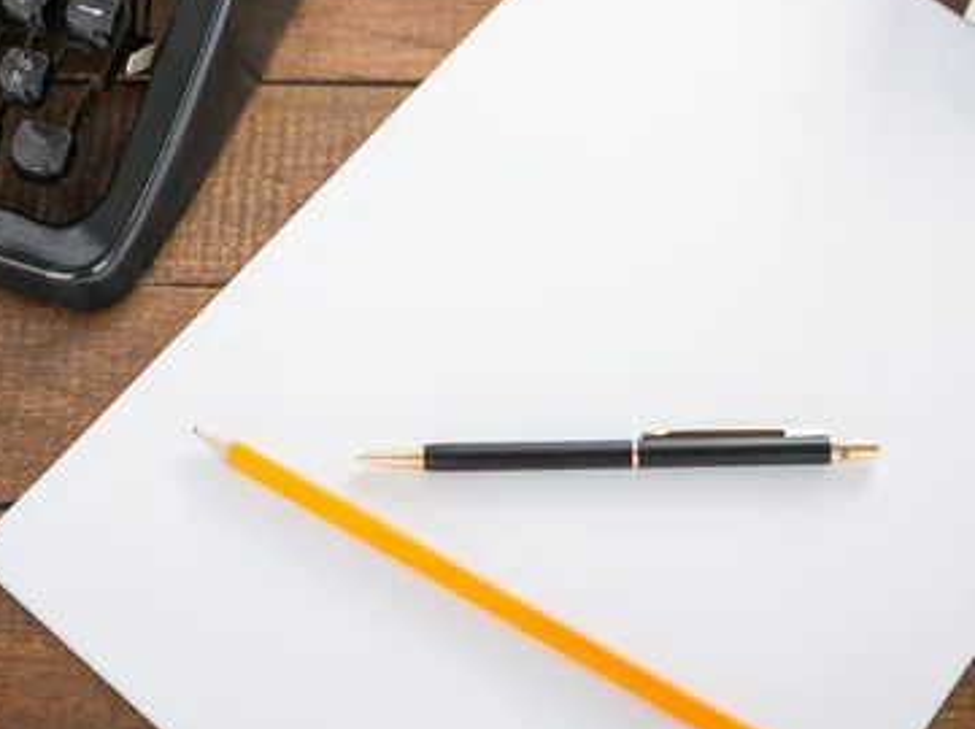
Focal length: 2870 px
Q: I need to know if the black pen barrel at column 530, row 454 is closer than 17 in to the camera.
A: no
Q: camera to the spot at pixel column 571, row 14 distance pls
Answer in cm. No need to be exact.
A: The depth is 91 cm.
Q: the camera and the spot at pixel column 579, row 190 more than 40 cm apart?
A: yes
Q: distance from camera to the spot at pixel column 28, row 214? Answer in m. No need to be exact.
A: Somewhere near 0.85 m.
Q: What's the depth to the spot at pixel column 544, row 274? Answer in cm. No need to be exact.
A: The depth is 85 cm.
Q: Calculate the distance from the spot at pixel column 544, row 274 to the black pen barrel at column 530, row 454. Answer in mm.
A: The distance is about 64 mm.
